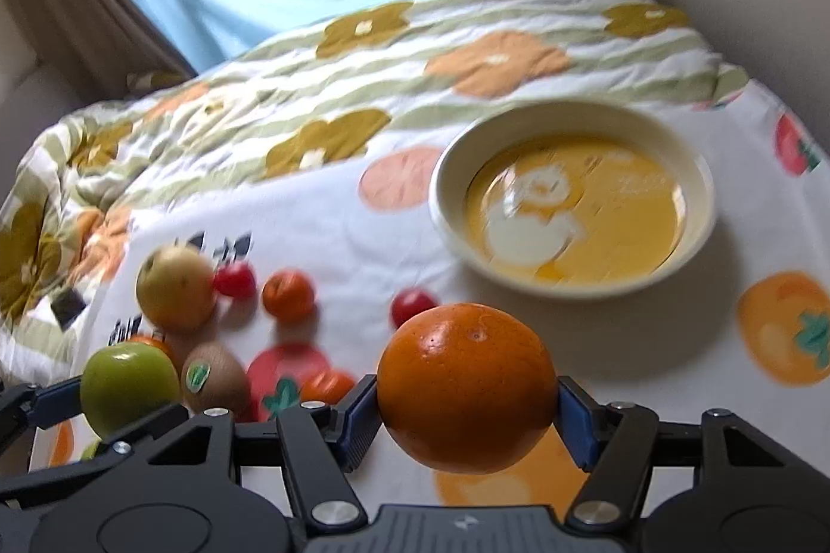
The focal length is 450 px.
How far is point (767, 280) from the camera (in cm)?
25.5
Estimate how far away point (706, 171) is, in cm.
27.7
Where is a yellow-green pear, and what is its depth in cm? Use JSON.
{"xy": [176, 287], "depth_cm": 28.4}
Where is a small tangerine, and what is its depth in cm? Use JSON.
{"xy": [288, 295], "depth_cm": 28.9}
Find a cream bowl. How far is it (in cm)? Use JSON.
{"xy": [705, 210], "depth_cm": 26.3}
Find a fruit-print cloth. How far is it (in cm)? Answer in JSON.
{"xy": [316, 223], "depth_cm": 36.2}
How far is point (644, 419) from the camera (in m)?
0.09
